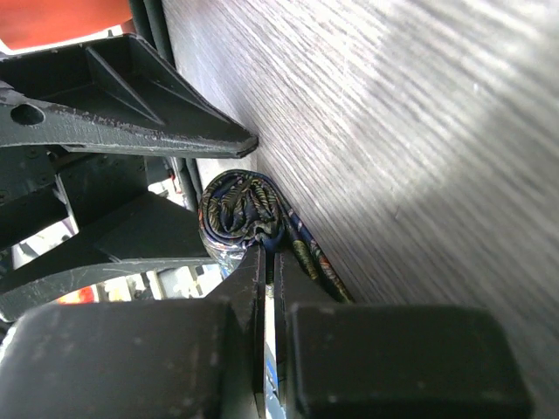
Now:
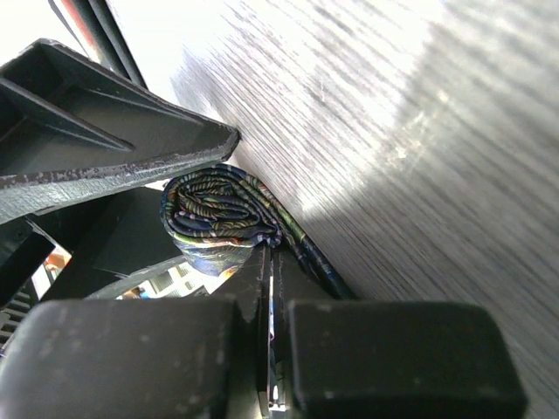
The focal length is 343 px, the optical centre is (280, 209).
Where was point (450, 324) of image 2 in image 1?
on the gripper
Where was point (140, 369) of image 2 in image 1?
on the gripper
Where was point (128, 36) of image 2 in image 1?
hidden
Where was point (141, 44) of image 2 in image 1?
hidden
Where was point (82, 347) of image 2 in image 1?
on the gripper
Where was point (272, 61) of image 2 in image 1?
[351, 171]
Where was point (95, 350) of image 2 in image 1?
on the gripper
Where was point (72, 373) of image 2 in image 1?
on the gripper
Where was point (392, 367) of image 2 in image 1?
on the gripper
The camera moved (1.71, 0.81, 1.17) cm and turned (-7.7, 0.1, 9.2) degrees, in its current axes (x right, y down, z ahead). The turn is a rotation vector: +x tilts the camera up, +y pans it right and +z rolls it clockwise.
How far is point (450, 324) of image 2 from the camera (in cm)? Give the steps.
Same point in image 1: it moves with the camera, so can't triangulate
Estimated depth ≈ 3.3 cm
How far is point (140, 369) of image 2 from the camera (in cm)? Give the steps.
Same point in image 1: it moves with the camera, so can't triangulate
Estimated depth ≈ 3.1 cm
